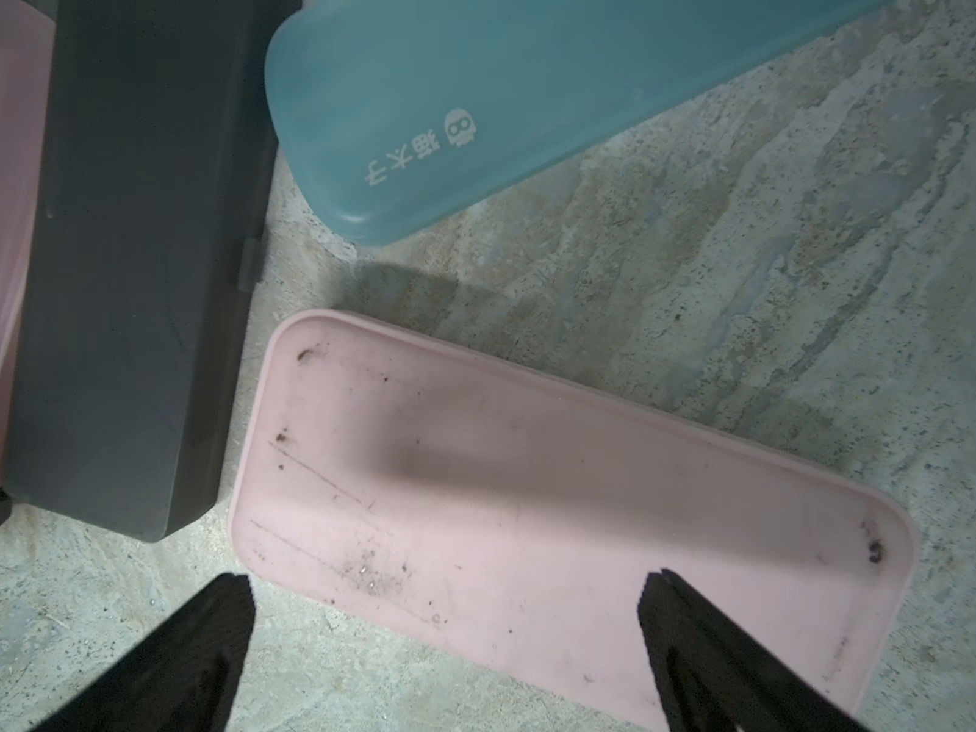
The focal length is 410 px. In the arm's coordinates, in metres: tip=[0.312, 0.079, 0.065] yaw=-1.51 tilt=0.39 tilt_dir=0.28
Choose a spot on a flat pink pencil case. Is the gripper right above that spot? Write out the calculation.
Flat pink pencil case: at (540, 507)
Spot straight below the gripper: (444, 530)
Offset right in the image ≈ 0.029 m
Offset up in the image ≈ 0.008 m
Image right, in the arm's axes = (cos(yaw), sin(yaw)) = (cos(-1.51), sin(-1.51)) = (0.061, -0.998)
Image up, in the arm's axes = (-sin(yaw), cos(yaw)) = (0.998, 0.061)
Move = offset right × image right + offset up × image up = 0.029 × (0.061, -0.998) + 0.008 × (0.998, 0.061) = (0.010, -0.028) m
Target = tip + move = (0.312, 0.079) + (0.010, -0.028) = (0.322, 0.051) m
Distance to move = √(0.010² + (-0.028)²) = 0.030 m
Lined up (within 0.02 m)? 0.030 ≥ 0.02, so no
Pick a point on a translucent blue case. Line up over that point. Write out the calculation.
Translucent blue case: at (476, 94)
Spot straight below the gripper: (444, 530)
Offset right in the image ≈ 0.008 m
Offset up in the image ≈ 0.127 m
Image right, in the arm's axes = (cos(yaw), sin(yaw)) = (cos(-1.51), sin(-1.51)) = (0.061, -0.998)
Image up, in the arm's axes = (-sin(yaw), cos(yaw)) = (0.998, 0.061)
Move = offset right × image right + offset up × image up = 0.008 × (0.061, -0.998) + 0.127 × (0.998, 0.061) = (0.127, 0.000) m
Target = tip + move = (0.312, 0.079) + (0.127, 0.000) = (0.439, 0.079) m
Distance to move = √(0.127² + 0.000²) = 0.127 m
Lined up before moving (within 0.02 m)? 0.127 ≥ 0.02, so no
